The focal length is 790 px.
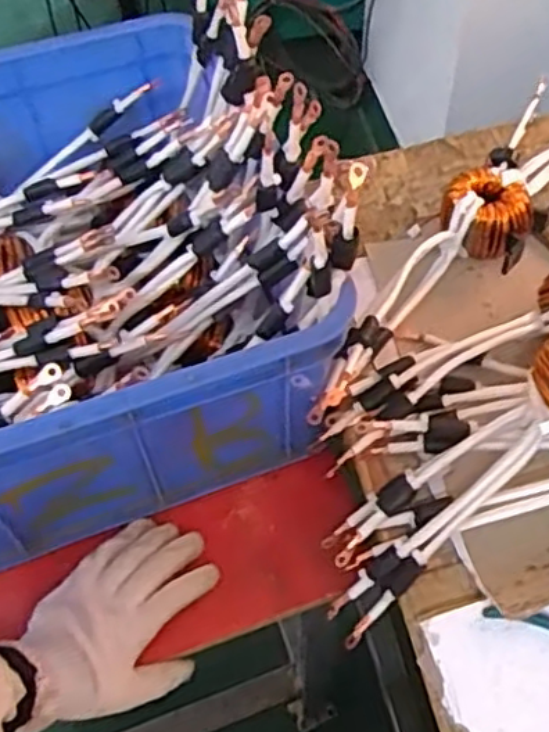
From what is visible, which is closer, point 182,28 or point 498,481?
point 498,481

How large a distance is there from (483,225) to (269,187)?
0.255 m

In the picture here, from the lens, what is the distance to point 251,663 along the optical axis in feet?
3.993

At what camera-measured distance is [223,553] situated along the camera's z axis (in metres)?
0.698

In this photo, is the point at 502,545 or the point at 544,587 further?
the point at 502,545

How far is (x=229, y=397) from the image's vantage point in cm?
62.3

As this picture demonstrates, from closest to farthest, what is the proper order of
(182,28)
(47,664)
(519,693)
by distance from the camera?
(519,693) < (47,664) < (182,28)

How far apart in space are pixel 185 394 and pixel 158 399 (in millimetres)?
21

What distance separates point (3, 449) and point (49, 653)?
0.182 metres

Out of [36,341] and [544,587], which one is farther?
[36,341]

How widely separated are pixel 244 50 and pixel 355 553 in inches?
16.63

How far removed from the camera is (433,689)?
1.832 ft

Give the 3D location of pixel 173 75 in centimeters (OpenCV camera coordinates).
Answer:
(-10.4, -30.3, 82.2)

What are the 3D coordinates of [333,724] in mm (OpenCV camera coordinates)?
(91, 545, 1214)

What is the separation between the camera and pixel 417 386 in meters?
0.669

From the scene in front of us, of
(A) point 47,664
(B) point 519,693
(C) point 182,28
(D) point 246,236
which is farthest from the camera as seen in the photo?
(C) point 182,28

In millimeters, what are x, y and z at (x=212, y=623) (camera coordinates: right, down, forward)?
(-50, 212, 664)

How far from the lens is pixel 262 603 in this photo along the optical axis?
0.671 metres

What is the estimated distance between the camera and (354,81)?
77.47 inches

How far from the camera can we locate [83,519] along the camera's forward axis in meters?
0.696

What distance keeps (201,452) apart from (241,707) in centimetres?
53.9

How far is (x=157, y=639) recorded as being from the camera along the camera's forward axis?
2.135ft

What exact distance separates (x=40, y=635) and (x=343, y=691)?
71.9cm
